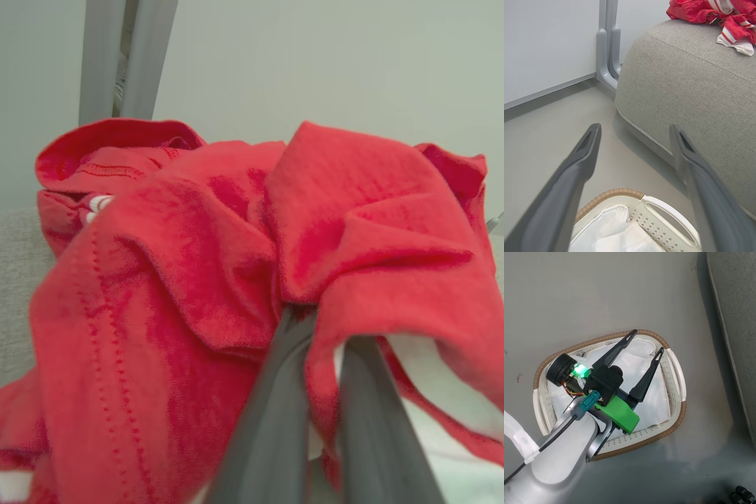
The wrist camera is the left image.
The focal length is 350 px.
What is the true 3D distance from the surface at (332,99) to the surface at (136,19) (cm)? Tell me briefly. Close to 27.4 centimeters.
How much distance separates the camera from the surface at (120,26) (cm)? Tell me briefly. Its depth is about 41.3 centimeters.
i need the depth for the surface at (13,165)
[cm] Tell me briefly. Roughly 48.7 centimeters from the viewpoint.
Depth reading at the surface at (332,99) (cm)? Tell me briefly. 52.7 centimeters or so.
